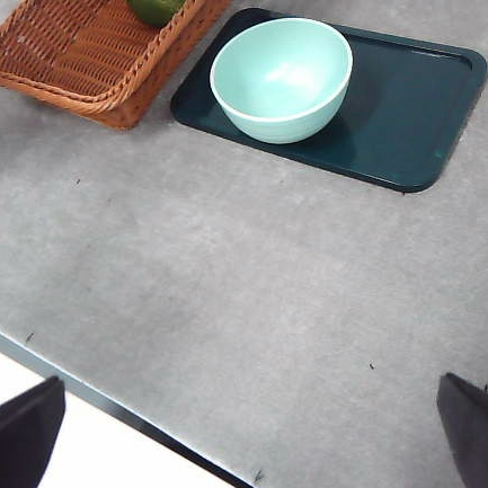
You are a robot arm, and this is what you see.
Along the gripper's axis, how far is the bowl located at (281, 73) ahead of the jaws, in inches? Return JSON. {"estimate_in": 15.8}
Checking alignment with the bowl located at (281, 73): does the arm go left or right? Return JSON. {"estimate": "right"}
